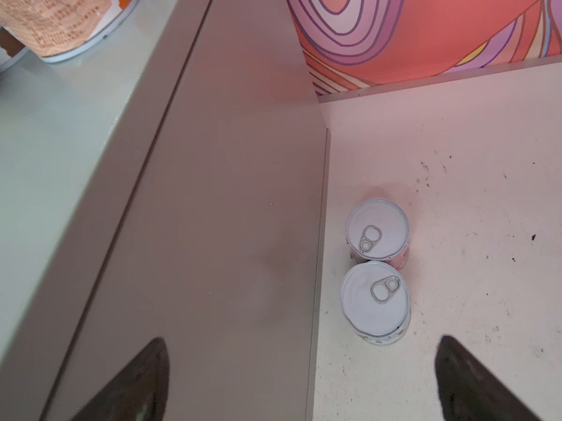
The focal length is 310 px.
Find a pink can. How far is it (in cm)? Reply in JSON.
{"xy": [378, 221], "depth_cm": 38.2}
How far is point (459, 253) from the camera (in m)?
0.393
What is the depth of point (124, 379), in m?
0.076
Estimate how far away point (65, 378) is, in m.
0.103
